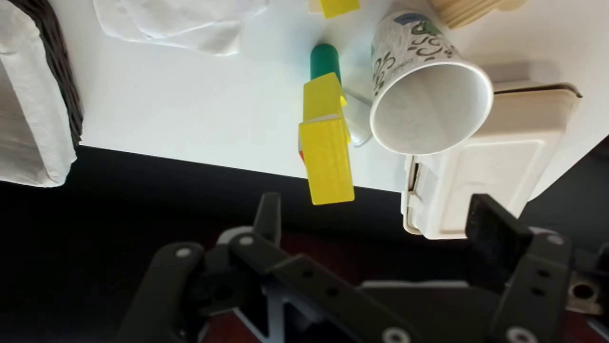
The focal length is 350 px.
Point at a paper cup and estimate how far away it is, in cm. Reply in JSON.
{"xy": [432, 104], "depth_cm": 31.8}
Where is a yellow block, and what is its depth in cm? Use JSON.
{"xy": [322, 134], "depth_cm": 22.3}
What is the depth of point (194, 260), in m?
0.104
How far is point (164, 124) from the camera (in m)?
0.415
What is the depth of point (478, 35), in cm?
33.6
